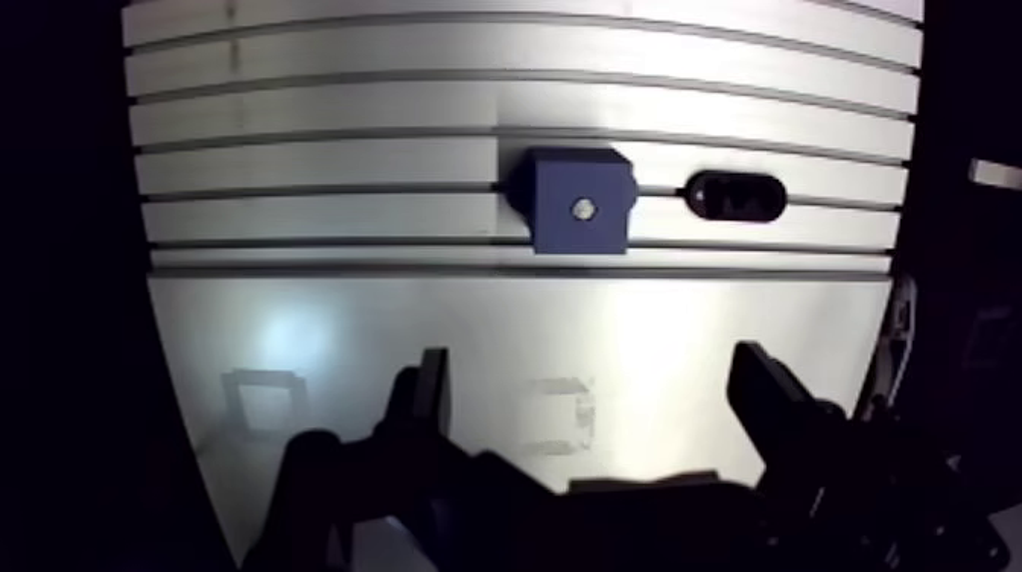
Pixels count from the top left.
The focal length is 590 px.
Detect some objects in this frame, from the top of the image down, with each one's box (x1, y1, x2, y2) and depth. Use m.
- blue box: [503, 148, 637, 254], 0.442 m
- black oval object: [681, 170, 788, 222], 0.495 m

